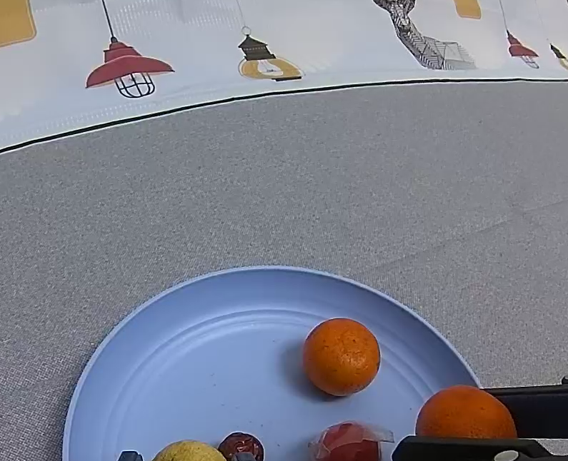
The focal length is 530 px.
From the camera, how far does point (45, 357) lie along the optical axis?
241 millimetres

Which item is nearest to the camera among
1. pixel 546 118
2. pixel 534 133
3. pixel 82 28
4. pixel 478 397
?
pixel 478 397

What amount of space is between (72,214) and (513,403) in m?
0.275

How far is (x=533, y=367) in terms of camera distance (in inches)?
11.85

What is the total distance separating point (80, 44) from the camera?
44.3 cm

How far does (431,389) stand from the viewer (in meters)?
0.262

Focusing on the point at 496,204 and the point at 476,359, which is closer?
the point at 476,359

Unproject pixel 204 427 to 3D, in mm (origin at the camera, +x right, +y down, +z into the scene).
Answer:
(-35, 88, 226)

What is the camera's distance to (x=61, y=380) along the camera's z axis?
233 mm

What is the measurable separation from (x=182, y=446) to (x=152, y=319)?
0.113 m

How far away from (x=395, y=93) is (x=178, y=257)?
335mm

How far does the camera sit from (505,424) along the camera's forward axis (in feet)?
0.534

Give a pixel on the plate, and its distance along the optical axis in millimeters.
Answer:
[178, 324], 253 millimeters

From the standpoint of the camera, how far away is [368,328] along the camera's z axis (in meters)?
0.279

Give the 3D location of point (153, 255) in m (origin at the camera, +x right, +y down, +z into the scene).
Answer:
(-0.077, 0.014, 0.309)

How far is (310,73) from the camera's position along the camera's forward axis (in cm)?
52.8

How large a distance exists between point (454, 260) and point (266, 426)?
0.192 m

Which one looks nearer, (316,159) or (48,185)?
(48,185)
